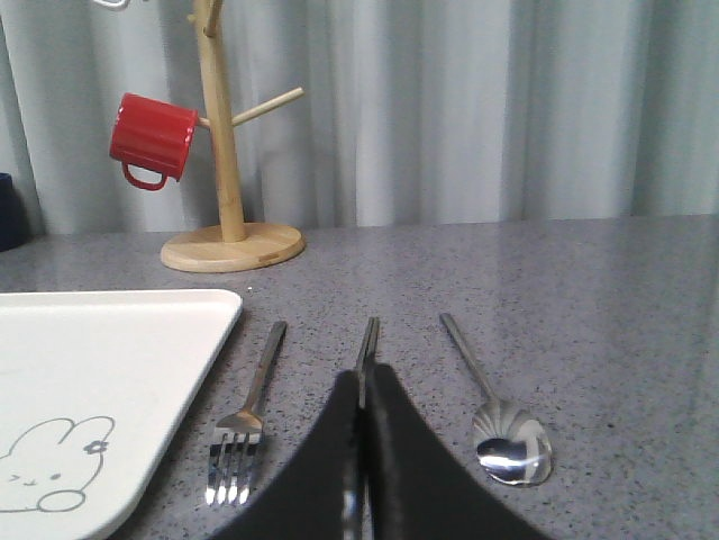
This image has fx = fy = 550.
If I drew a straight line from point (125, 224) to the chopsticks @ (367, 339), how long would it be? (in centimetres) The distance separating point (125, 224) and the chopsticks @ (367, 339) is roughly 44.5 centimeters.
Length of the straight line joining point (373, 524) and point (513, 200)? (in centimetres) Measured in 3D, the distance from point (373, 524) to point (513, 200) is 61.8 centimeters.
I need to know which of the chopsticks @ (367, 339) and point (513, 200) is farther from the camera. Of the chopsticks @ (367, 339) and point (513, 200), the more distant from the viewpoint is point (513, 200).
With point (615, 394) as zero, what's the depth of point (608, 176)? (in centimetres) Measured from the camera, point (608, 176) sits behind point (615, 394) by 34.2 centimeters.
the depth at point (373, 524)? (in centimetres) Looking through the camera, point (373, 524) is about 9.5 centimeters away.
